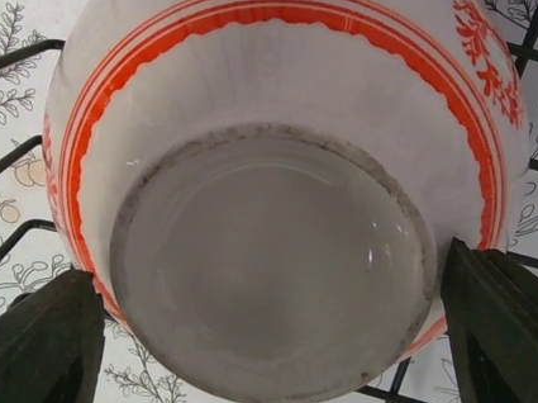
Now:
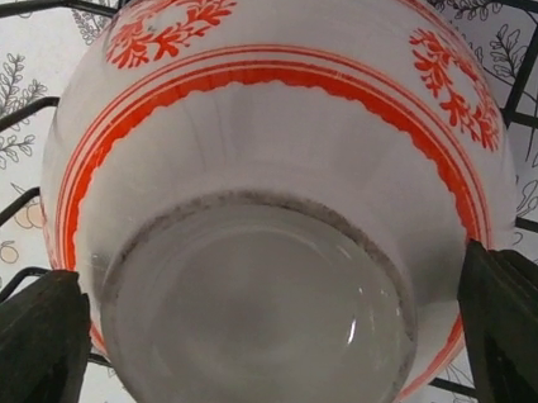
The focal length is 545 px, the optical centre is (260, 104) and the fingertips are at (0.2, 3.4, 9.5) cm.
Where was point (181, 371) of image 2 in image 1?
[186, 305]
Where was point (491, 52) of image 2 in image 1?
out of view
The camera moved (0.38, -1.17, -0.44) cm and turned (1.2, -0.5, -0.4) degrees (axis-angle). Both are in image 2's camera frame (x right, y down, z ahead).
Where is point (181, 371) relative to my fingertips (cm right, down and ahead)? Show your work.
Match in image 1: (186, 305)
Lens distortion: small
Corrected for the turn = (186, 305) rotated by (-1.2, 0.5, 0.4) degrees = (189, 317)
Shift in y = 317 − 371 = -54 px
Pixels from centre = 317 − 104 = 213 px
Depth = (focal length × move down − pixels from centre × move ahead) ÷ shift = (545 × (-1.17) − 213 × (-0.44)) ÷ (-54) = (-637.65 − (-93.72)) ÷ (-54) = -543.93 ÷ (-54) = 10.1 cm
Right of the camera = (x − centre x) × depth ÷ focal length = (181 − 260) × 10.1 ÷ 545 = -1.5 cm
Down from the camera = (y − centre y) × depth ÷ focal length = (371 − 104) × 10.1 ÷ 545 = 4.9 cm
Offset = (right, down, depth) − fingertips = (-1.5, 4.9, 10.1) − (0.2, 3.4, 9.5) = (-1.7, 1.5, 0.6) cm
Between the fingers? maybe
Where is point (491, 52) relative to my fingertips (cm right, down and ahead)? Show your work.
Match in image 1: out of view, so can't triangulate
Depth by eye ≈ 15.2 cm
Right of the camera = (x − centre x) × depth ÷ focal length = (491 − 260) × 15.2 ÷ 545 = 6.4 cm
Down from the camera = (y − centre y) × depth ÷ focal length = (52 − 104) × 15.2 ÷ 545 = -1.5 cm
Offset = (right, down, depth) − fingertips = (6.4, -1.5, 15.2) − (0.2, 3.4, 9.5) = (6.2, -4.9, 5.7) cm
Between the fingers? no
